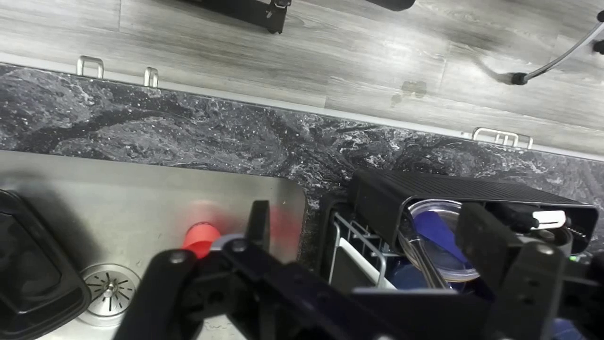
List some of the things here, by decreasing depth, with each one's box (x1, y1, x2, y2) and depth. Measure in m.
1. metal sink strainer: [79, 264, 140, 326]; 0.576 m
2. stainless steel sink: [0, 151, 306, 340]; 0.537 m
3. black plastic container: [0, 190, 91, 340]; 0.532 m
4. red plastic cup: [183, 222, 221, 259]; 0.506 m
5. black dish rack: [317, 170, 598, 286]; 0.376 m

